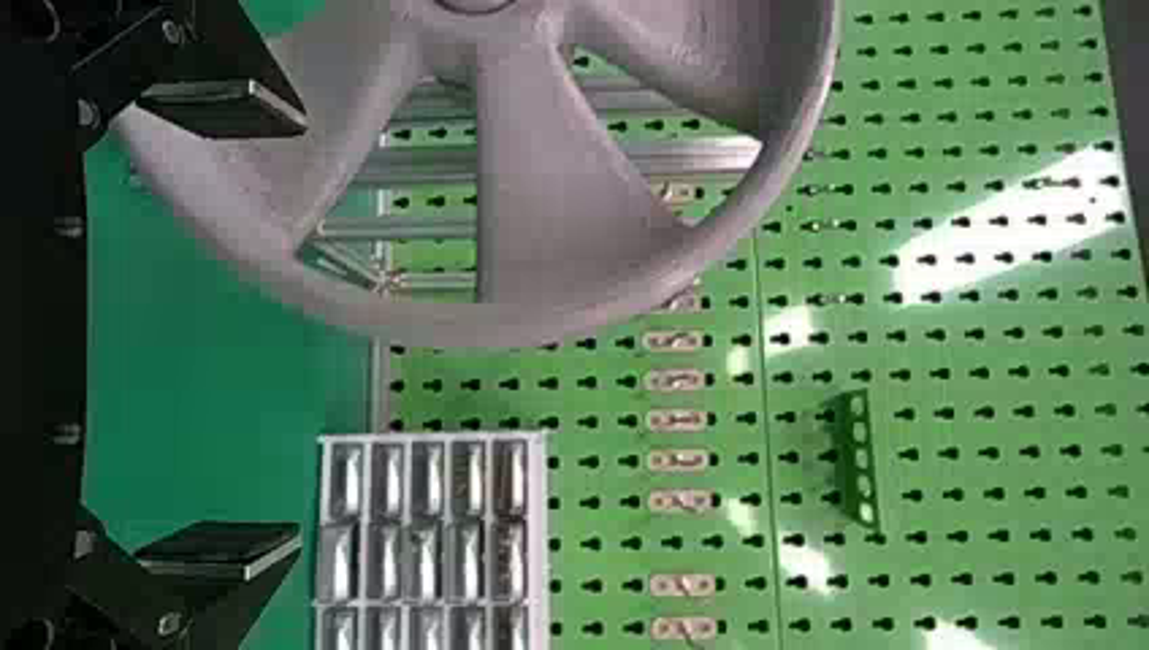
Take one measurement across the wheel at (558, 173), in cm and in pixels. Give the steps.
Physical span ≈ 22.4 cm
Endpoints: (144, 173), (789, 173)
Span in pixels = 789 − 144 = 645 px
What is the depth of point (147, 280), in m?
0.38
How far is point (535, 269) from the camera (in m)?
0.23
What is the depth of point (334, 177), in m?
0.23
